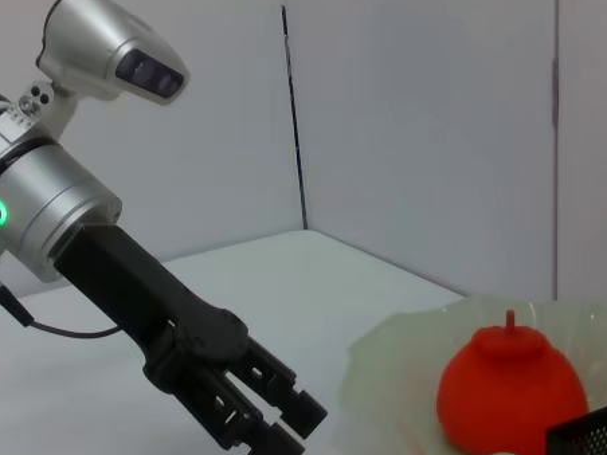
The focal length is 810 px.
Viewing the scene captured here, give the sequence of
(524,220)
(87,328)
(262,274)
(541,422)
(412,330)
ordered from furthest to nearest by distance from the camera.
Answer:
(262,274) → (87,328) → (524,220) → (412,330) → (541,422)

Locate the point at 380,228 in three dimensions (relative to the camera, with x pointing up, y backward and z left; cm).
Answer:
(-0.1, -84.7, -8.0)

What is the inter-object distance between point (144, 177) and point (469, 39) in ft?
1.299

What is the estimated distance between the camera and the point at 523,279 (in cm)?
67.0

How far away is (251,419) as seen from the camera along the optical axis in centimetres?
37.2

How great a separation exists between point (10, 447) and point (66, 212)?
23.9 cm

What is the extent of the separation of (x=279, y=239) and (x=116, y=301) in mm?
565

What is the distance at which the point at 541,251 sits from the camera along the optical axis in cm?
64.3

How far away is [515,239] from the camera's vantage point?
667 mm

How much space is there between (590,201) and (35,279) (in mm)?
567

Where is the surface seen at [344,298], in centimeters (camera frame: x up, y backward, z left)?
(-6.7, -76.2, -3.8)

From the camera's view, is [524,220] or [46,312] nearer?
[524,220]

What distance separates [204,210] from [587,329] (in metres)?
0.493

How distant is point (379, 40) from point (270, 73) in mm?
191

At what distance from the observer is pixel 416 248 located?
0.797 m

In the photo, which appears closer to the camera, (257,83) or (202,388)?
(202,388)

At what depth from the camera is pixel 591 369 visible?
1.778 ft

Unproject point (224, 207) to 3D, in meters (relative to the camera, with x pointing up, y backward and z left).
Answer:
(0.024, -0.943, 0.091)

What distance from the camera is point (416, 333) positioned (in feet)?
1.839

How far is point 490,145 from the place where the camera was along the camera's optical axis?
0.667 metres

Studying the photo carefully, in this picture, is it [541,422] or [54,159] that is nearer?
[54,159]

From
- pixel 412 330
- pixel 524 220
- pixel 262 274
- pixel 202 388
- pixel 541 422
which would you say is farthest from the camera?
pixel 262 274

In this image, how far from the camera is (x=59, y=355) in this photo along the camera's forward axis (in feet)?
2.286
